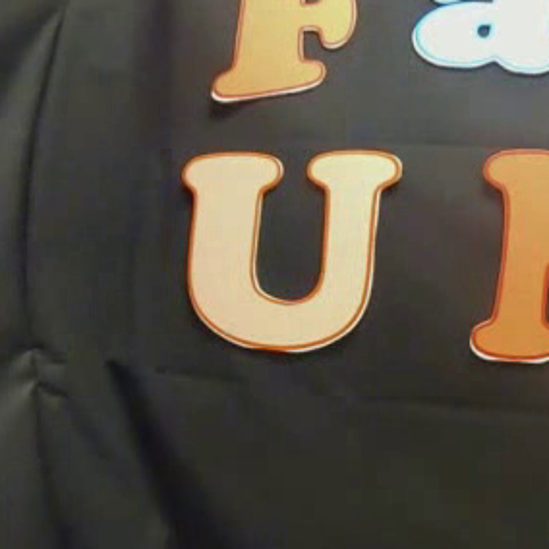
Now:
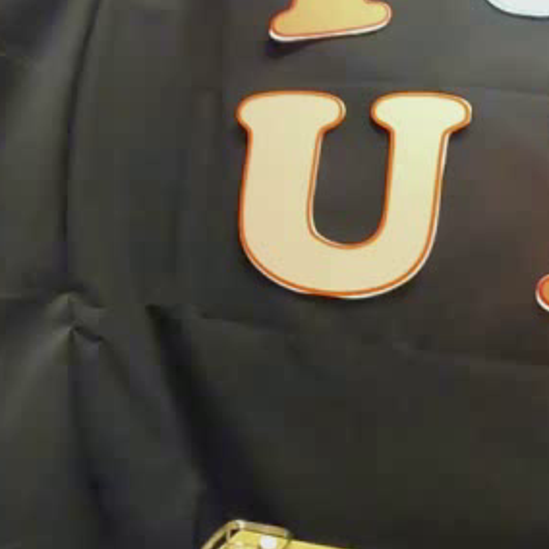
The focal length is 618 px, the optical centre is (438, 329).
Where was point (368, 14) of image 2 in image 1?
[304, 72]
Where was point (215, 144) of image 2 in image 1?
[164, 204]
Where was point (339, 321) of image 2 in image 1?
[285, 374]
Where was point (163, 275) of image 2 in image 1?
[119, 330]
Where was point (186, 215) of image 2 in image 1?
[140, 273]
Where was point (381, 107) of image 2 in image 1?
[317, 165]
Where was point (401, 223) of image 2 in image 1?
[338, 278]
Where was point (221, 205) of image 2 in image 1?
[171, 264]
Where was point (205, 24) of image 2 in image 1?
[153, 84]
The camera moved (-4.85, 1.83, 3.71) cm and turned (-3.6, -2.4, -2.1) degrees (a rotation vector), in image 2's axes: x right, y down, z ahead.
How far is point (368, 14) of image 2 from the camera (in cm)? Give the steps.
Match in image 1: (304, 72)
Lens distortion: too large to triangulate
Depth ~ 76.8 cm
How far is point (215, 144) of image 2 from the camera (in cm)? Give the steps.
Match in image 1: (164, 204)
Lens distortion: too large to triangulate
Depth ~ 79.9 cm
